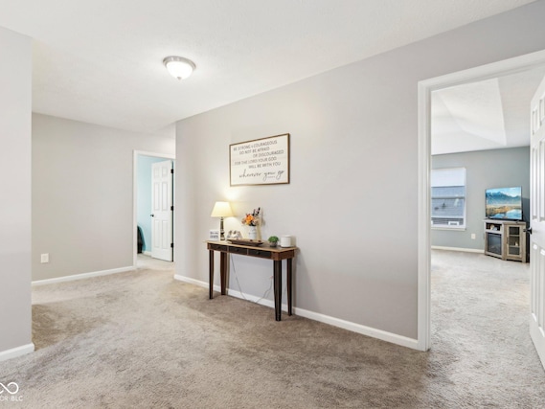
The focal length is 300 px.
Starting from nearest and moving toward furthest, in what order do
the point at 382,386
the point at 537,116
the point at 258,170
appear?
the point at 382,386 → the point at 537,116 → the point at 258,170

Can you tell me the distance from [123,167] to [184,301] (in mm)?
2928

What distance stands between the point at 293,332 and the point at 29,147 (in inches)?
104

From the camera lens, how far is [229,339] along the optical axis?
255 centimetres

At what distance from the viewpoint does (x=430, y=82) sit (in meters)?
2.24

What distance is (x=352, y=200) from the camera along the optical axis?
8.84 feet

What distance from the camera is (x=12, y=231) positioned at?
2.33m

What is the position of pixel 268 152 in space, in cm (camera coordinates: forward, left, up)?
(339, 4, 59)

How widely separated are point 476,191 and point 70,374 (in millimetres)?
7866

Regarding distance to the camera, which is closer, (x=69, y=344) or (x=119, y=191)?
(x=69, y=344)

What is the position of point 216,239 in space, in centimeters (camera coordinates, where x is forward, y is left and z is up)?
(382, 70, -45)

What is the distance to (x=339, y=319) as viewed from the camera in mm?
2776

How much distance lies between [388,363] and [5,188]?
3.10m

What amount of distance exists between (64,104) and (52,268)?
2.37m

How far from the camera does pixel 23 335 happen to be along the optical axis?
2373 mm

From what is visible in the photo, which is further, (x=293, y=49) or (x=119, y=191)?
(x=119, y=191)

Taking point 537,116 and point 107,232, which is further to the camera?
point 107,232

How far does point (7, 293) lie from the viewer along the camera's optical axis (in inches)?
90.8

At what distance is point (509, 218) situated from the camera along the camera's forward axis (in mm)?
6095

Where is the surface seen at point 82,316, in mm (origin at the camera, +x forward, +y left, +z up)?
(3139, 1940, -1152)

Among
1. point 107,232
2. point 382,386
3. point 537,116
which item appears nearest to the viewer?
point 382,386

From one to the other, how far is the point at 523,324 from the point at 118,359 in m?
3.57

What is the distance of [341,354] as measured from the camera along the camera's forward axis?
225cm
